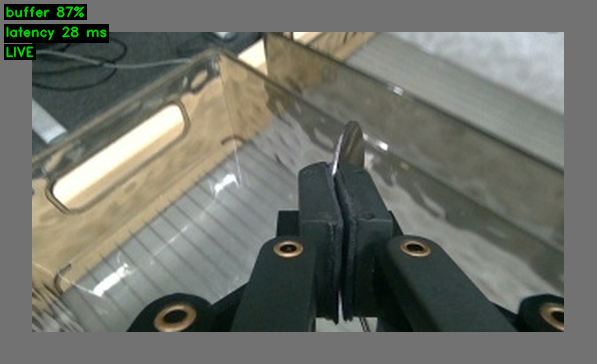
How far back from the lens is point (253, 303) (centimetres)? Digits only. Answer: 5.7
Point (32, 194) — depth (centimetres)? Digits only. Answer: 16.7
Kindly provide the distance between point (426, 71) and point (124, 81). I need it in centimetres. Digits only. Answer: 126.6
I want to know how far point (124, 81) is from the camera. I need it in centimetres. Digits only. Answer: 128.8
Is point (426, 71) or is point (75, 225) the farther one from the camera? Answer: point (426, 71)
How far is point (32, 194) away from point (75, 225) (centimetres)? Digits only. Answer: 3.4
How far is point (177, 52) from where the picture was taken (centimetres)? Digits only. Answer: 138.3
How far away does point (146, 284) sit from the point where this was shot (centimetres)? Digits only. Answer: 20.6
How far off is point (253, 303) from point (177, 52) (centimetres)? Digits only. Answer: 150.9
